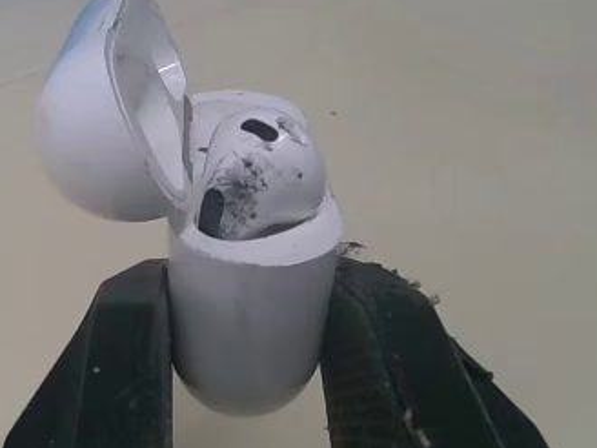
**Estimate how far from the lens the domed lid at (99,124) is. Give it in centimetres. Just the number.**
7.3

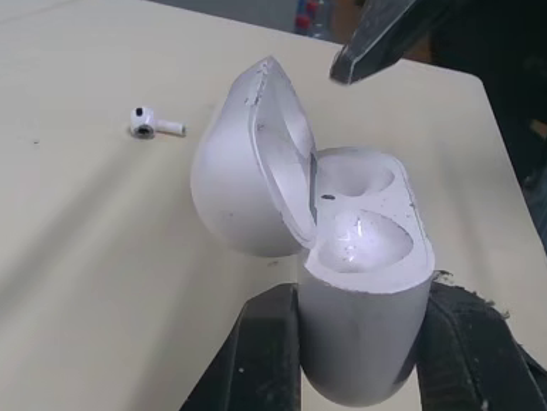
**Estimate how far from the lens the earbud case at (360,297) is. Give it in centimetres. Just the number.**
7.3

